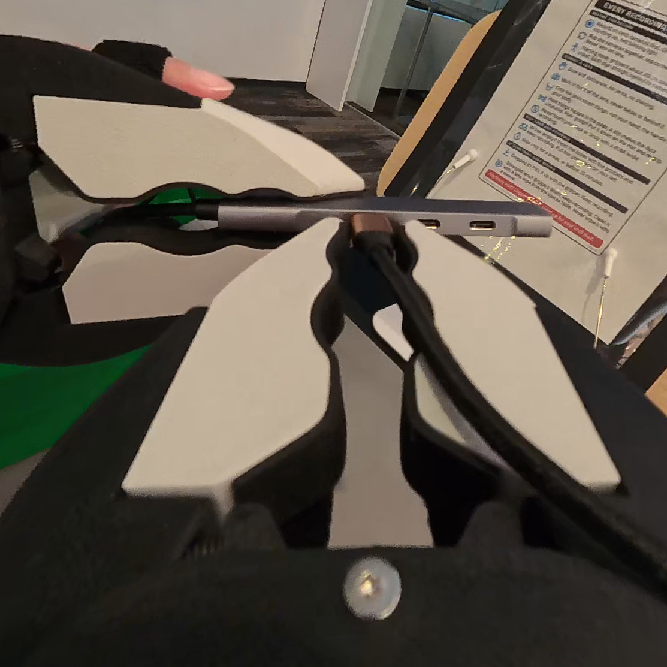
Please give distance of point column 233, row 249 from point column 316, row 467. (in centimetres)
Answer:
8.9 cm
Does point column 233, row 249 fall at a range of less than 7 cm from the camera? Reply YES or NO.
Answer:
NO
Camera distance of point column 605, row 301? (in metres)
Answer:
0.357 m
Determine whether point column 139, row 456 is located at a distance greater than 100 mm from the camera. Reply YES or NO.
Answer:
NO
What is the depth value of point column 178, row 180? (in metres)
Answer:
0.137 m
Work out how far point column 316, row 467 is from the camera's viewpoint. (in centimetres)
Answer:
7.7 cm
